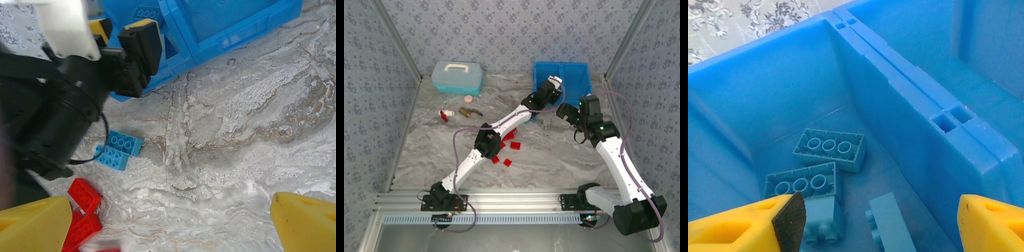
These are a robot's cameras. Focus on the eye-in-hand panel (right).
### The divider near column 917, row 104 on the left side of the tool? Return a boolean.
false

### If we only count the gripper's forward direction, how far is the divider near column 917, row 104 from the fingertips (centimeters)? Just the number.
6

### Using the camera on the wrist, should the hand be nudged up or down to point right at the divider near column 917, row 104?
up

